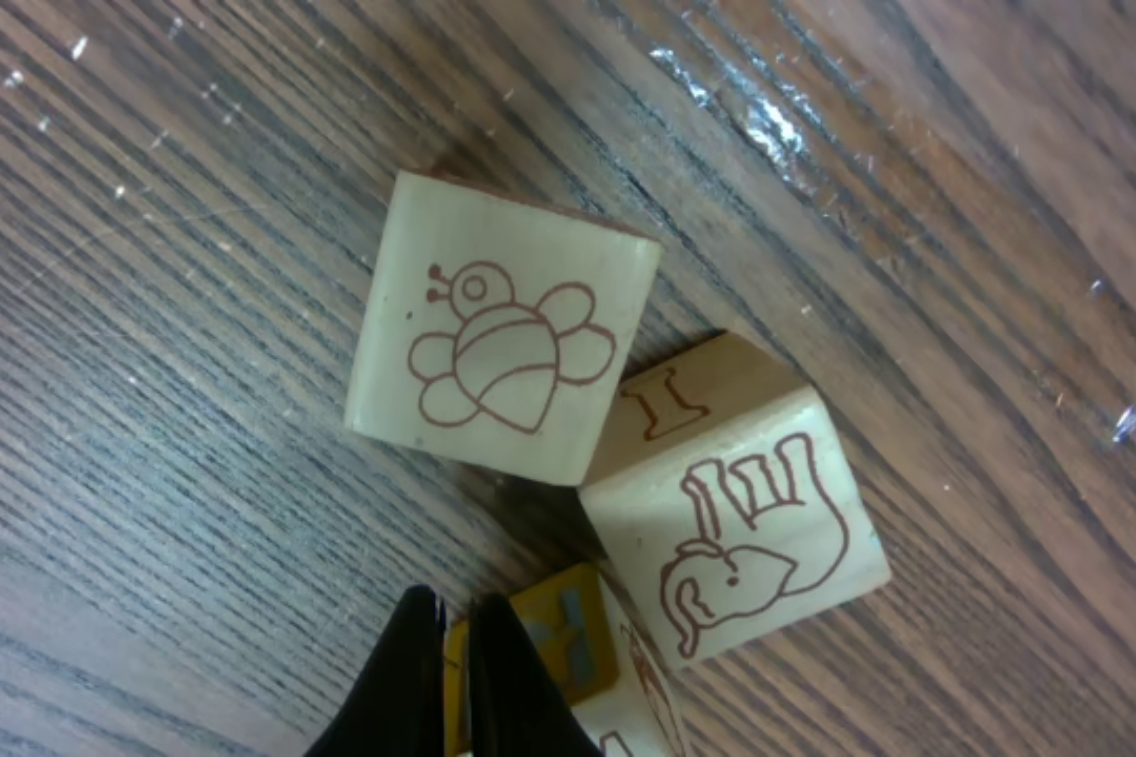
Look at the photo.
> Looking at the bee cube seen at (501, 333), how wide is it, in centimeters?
roughly 2.9 cm
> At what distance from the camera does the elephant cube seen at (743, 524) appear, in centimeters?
It's 8.2 cm away.
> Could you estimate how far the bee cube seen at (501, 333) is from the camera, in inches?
Its depth is about 3.0 in.
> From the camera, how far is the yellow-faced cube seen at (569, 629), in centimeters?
About 10.5 cm from the camera.
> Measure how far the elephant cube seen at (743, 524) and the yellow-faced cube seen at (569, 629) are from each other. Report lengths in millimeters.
Looks like 36 mm.
